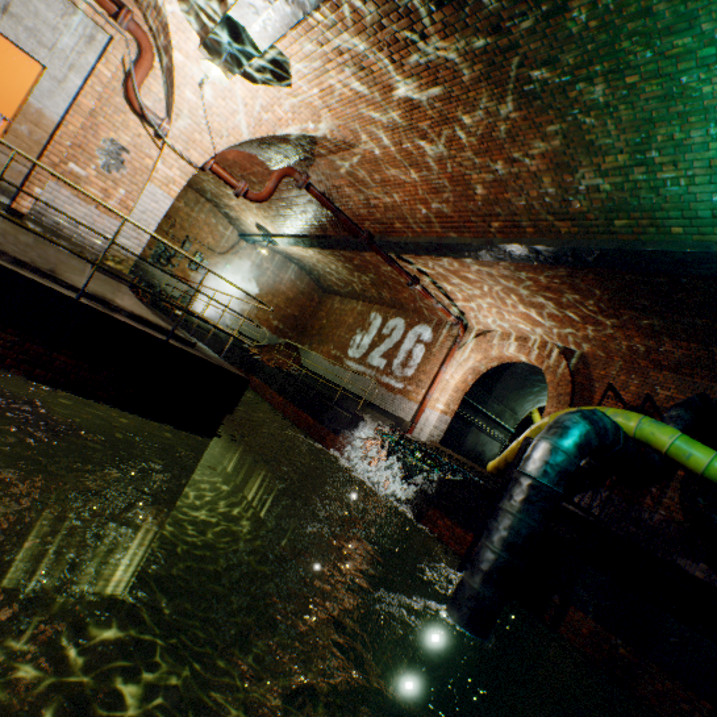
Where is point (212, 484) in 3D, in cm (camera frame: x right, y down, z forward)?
(-526, 463, 1534)

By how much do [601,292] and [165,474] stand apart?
8.77 metres

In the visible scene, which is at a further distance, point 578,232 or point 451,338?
point 451,338

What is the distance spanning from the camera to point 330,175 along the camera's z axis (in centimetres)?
986

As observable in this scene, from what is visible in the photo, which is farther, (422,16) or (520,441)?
(520,441)

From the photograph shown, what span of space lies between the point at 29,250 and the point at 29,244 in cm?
22

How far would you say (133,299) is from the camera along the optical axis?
7917 mm

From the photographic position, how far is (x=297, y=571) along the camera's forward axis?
11.1 meters

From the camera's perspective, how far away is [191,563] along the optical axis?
1063 centimetres

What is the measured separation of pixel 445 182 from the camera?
754cm

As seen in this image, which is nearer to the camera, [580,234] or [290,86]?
[580,234]

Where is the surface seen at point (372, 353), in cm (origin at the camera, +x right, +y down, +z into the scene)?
(62, -16, 1689)

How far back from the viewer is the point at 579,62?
442 centimetres

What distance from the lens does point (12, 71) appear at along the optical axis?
686cm

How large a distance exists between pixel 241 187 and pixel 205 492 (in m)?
10.4

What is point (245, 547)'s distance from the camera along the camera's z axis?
12.1 metres

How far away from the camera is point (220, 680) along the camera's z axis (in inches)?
292

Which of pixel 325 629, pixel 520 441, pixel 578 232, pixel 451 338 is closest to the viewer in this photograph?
pixel 578 232

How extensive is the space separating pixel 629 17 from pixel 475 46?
5.22 feet

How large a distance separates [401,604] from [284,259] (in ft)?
52.3

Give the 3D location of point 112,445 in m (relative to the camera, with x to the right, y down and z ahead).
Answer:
(-3.78, 1.37, 6.66)

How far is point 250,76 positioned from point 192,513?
1166 centimetres

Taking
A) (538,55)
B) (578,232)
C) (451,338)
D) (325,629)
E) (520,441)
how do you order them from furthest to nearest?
1. (451,338)
2. (325,629)
3. (520,441)
4. (578,232)
5. (538,55)
